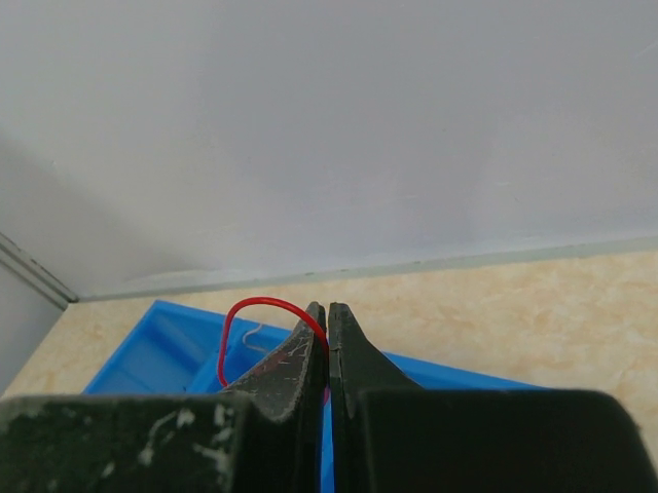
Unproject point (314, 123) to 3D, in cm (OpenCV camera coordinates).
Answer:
(-1.6, -13.4, 48.6)

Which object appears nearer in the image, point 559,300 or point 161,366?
point 559,300

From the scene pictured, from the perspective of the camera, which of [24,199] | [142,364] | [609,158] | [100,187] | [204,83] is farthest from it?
[24,199]

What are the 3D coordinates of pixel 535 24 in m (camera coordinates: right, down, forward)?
(0.171, -0.184, 0.361)

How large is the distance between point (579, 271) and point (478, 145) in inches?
6.95

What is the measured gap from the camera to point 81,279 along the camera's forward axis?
2.810 feet

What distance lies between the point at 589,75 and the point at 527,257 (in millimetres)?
213

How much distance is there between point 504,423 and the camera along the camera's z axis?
0.032 metres

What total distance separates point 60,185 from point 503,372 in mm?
649

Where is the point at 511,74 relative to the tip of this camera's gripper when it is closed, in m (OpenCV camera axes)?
(0.164, -0.177, 0.247)

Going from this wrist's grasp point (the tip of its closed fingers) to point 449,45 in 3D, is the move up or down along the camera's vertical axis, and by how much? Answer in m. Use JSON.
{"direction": "up", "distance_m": 0.200}

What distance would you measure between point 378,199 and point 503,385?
0.947 feet

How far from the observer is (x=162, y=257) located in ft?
2.432

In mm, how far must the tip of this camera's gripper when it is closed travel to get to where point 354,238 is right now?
458

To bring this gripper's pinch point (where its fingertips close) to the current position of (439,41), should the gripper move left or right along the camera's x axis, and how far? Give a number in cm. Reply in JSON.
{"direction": "right", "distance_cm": 9.7}

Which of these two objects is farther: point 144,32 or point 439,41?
point 144,32

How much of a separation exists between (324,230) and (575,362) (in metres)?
0.336

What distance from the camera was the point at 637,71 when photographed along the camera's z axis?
36.7cm

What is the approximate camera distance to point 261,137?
1.689ft

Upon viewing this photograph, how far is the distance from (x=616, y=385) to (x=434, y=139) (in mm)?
287

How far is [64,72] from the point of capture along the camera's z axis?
0.512 m

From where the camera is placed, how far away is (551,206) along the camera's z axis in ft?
1.600

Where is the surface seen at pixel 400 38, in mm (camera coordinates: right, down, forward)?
(64, -187, 396)

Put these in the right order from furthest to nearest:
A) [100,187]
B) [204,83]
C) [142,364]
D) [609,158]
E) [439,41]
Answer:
1. [100,187]
2. [142,364]
3. [204,83]
4. [609,158]
5. [439,41]

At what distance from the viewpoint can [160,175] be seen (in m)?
0.600

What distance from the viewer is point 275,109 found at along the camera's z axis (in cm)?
48.3
